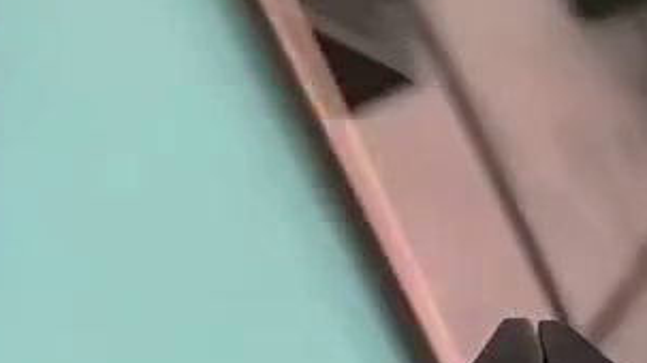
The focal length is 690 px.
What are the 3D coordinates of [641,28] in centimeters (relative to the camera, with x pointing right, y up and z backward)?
(150.3, 73.3, -314.4)

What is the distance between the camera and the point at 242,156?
17.56 inches

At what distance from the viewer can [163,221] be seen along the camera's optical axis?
401mm

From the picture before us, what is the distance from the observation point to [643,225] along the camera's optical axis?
264.6 cm

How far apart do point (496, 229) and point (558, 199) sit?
0.389 metres

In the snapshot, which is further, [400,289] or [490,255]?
[490,255]

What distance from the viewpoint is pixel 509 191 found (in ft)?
7.037

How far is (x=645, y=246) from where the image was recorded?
2615mm

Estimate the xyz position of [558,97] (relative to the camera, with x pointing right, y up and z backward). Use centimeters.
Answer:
(86.4, 31.4, -248.6)

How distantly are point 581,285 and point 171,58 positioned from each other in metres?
2.101

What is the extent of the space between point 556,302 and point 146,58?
1975 millimetres

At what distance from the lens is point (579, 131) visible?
2512mm

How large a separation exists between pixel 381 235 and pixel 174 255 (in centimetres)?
14.6

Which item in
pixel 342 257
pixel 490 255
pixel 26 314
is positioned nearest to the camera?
pixel 26 314

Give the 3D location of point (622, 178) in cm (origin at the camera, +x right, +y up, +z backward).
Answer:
(119.5, 1.9, -264.3)

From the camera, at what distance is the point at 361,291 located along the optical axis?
0.476 m

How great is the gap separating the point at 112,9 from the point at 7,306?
171 mm

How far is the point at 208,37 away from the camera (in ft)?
1.491

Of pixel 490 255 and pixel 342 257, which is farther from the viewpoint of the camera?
pixel 490 255

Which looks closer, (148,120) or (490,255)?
(148,120)

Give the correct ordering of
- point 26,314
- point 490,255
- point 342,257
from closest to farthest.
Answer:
point 26,314, point 342,257, point 490,255

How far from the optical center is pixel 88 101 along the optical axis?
395mm

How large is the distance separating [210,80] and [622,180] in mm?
2527
